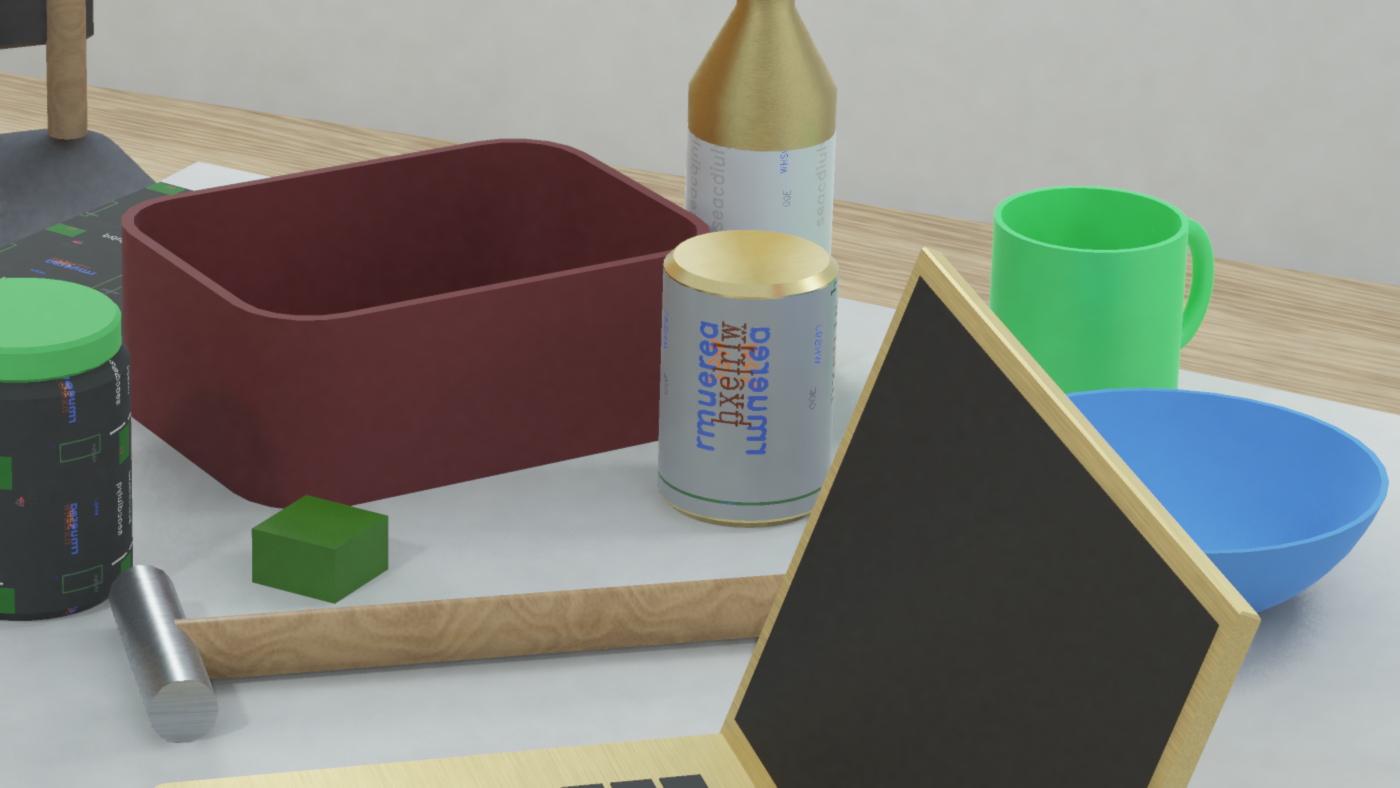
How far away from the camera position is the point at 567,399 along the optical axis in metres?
2.259

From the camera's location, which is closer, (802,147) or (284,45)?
(802,147)

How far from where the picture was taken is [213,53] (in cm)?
512.5

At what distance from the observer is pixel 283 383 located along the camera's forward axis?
2190 mm

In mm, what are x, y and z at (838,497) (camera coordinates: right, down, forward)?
(52, 39, 1949)

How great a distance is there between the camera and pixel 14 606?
2.089 m

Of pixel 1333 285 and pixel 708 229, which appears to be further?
pixel 1333 285

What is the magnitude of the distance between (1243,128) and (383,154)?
84.1 centimetres

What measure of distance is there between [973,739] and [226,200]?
0.651 m

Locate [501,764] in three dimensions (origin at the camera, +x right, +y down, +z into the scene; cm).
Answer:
(-7.5, 13.9, 196.2)

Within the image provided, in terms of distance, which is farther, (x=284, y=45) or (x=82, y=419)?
(x=284, y=45)

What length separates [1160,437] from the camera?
7.284 feet

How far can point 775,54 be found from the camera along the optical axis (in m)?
2.303

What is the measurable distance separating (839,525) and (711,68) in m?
0.422

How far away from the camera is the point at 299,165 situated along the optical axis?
498.5 centimetres

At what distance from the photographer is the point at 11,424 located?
6.756 ft

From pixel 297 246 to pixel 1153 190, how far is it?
2539 mm
